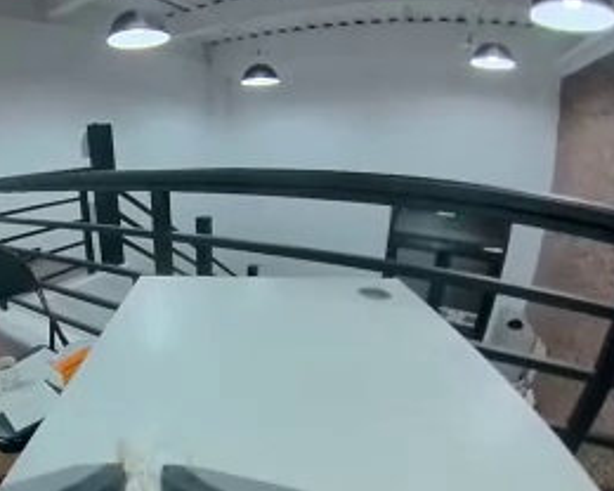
Please report the distance between the lens and point (48, 404). In inches, please.
28.2
Please report the distance between the lens and point (114, 121). In inches, please.
145.9
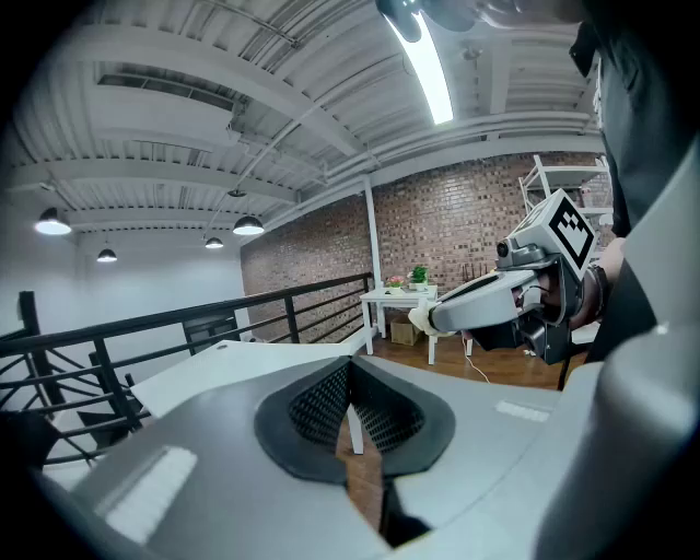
Please report the distance between the lens and point (395, 163). In inches, please.
87.9
Please report the distance between the lens and point (327, 237). In inches, please.
124.7
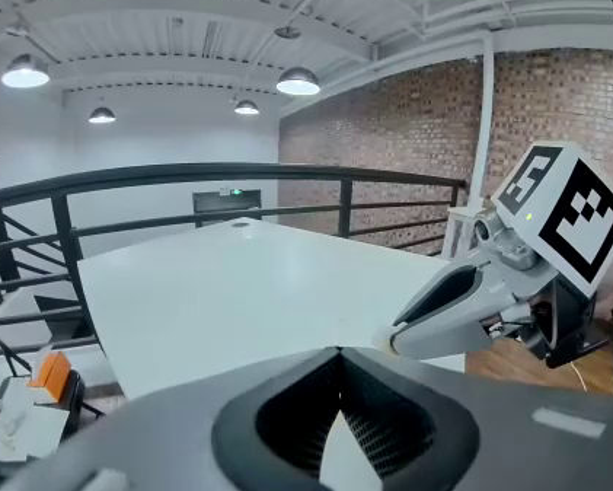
Please report the distance between the lens and point (370, 217). In inches, please.
130.4
Please report the distance between the lens and point (345, 75). In inches, please.
121.6
